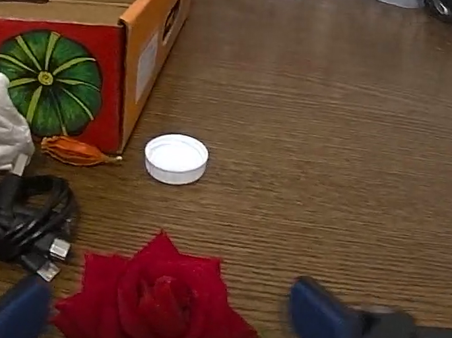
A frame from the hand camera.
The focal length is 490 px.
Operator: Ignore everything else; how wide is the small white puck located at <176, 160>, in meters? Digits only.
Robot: 0.030
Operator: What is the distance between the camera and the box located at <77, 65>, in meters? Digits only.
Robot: 0.215
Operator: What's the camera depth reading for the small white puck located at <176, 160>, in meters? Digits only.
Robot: 0.231
